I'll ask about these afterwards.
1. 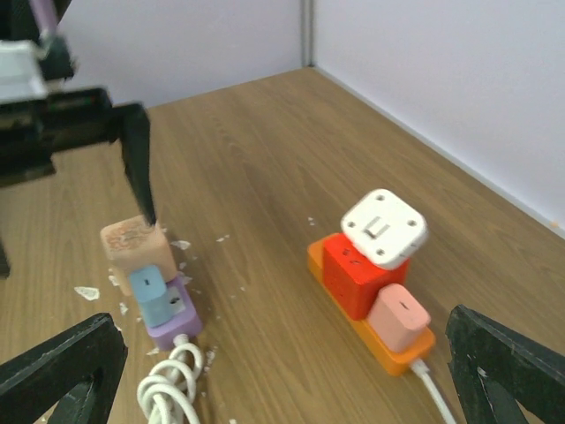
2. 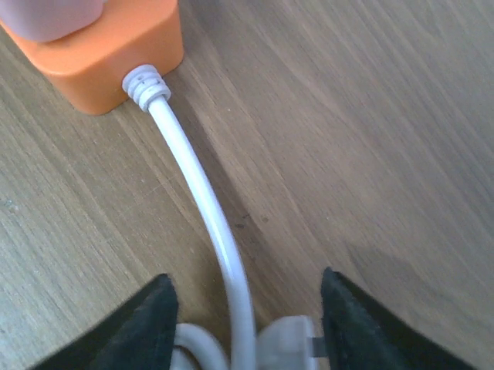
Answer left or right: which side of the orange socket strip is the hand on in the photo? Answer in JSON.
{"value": "right"}
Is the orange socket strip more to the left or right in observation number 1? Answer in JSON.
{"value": "right"}
